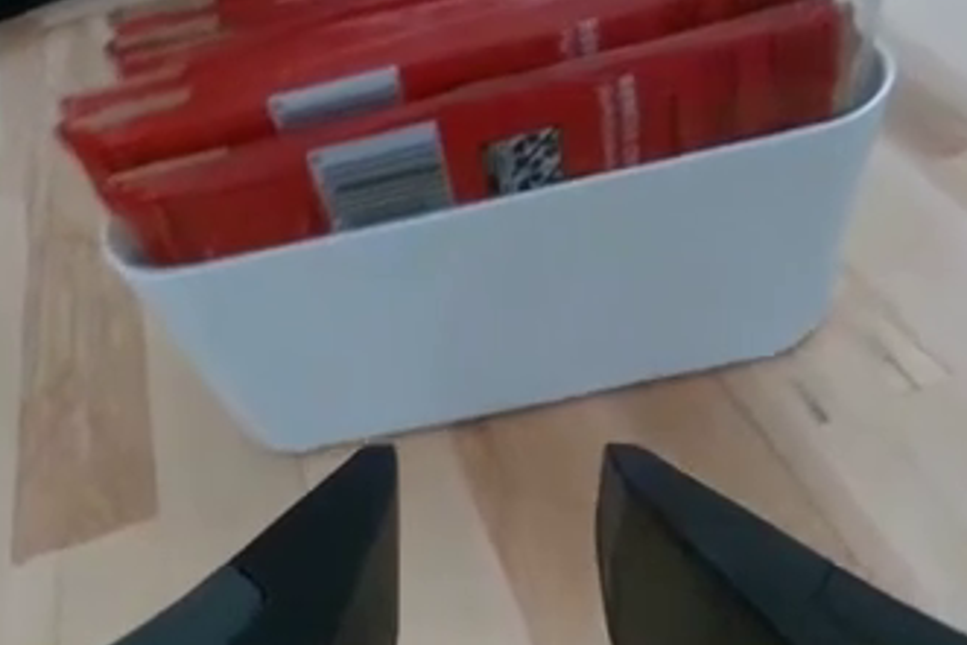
* **longest side of the outermost red packet near (728, 83):** 6.6 in
* **real distance the outermost red packet near (728, 83) to the white basket near (638, 275):** 2.1 in
* **distant one of the white basket, the outermost red packet near (728, 83):** the white basket
